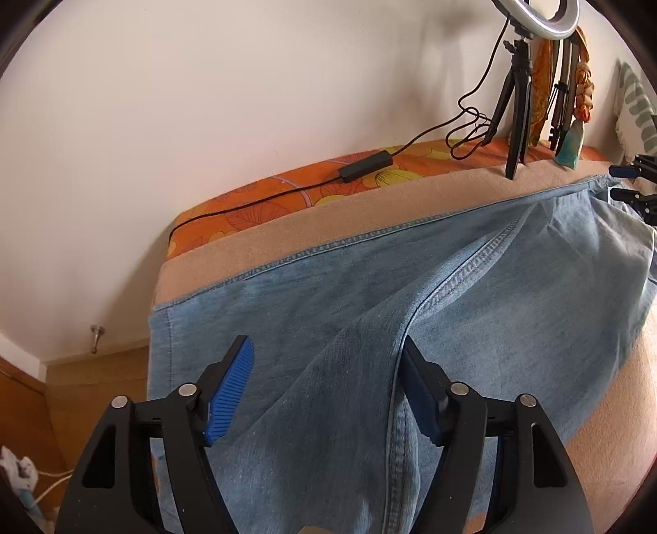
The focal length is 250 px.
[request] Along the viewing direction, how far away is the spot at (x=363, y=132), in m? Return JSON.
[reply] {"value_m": 0.321}
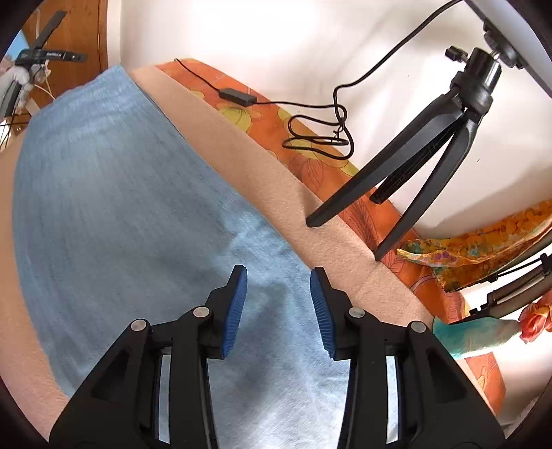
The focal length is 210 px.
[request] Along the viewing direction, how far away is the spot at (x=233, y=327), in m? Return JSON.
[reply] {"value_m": 0.080}
